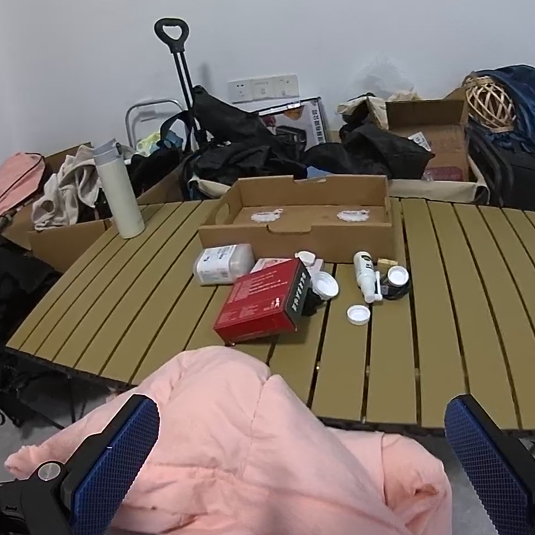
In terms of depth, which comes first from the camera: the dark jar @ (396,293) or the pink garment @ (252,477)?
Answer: The pink garment.
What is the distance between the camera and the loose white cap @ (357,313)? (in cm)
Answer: ~44 centimeters.
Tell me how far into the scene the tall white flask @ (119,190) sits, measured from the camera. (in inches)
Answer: ~25 inches.
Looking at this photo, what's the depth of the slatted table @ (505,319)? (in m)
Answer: ~0.41 meters.
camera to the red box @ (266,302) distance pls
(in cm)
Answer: ~39 centimeters.
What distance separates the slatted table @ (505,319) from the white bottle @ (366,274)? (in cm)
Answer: ~21 centimeters.
